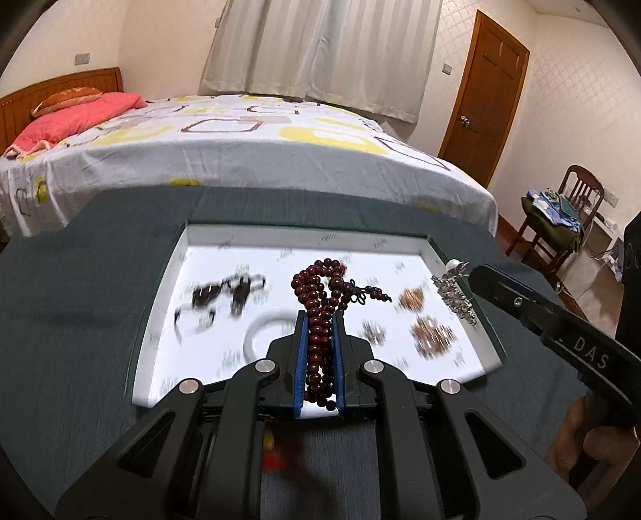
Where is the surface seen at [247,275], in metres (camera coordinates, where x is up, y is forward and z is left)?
(-0.018, 0.251, 0.077)

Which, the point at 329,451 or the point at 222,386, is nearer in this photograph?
the point at 222,386

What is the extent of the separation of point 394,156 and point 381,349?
0.459 meters

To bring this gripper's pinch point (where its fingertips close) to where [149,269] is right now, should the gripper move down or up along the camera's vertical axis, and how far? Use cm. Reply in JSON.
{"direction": "up", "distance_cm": 2.3}

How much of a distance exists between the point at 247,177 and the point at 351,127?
54.5 cm

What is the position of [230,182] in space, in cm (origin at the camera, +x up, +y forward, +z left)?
(15.5, 46.5, 18.4)

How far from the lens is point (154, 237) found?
0.898 ft

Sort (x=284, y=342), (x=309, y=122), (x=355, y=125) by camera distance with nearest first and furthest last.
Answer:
(x=284, y=342) → (x=309, y=122) → (x=355, y=125)

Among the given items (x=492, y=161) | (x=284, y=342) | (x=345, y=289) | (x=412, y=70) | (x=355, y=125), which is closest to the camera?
(x=284, y=342)

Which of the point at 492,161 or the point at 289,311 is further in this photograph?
the point at 492,161

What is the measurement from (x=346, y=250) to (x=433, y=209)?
36.7 cm

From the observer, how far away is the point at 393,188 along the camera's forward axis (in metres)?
0.524

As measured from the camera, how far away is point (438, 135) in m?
1.816

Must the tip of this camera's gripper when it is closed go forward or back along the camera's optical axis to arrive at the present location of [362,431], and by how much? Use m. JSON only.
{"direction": "forward", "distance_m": 0.022}

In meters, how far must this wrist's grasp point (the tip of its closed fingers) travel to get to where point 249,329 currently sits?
0.100

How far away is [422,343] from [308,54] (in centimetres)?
182.7

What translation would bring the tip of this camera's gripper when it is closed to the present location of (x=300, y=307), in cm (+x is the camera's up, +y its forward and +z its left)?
(-1.3, 10.7, 1.9)

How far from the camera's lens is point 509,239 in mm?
1914

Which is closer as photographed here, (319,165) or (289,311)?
(289,311)

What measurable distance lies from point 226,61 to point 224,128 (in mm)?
1318

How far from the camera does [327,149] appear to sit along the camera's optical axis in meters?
0.476

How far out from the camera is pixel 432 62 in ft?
4.473

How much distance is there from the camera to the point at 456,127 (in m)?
1.747

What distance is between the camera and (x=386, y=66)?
1354 mm

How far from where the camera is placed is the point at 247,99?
123.5 cm

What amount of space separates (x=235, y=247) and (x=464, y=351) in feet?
0.955

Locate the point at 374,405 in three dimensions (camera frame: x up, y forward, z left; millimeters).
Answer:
(-45, 64, -16)
